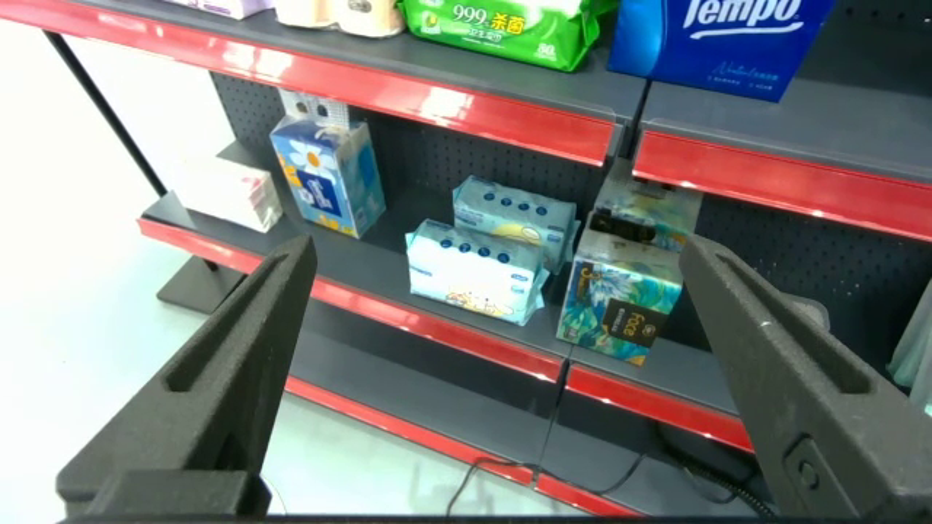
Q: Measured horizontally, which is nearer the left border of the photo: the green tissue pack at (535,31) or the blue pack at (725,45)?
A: the green tissue pack
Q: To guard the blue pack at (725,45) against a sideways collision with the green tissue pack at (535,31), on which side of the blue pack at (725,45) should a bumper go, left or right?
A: left
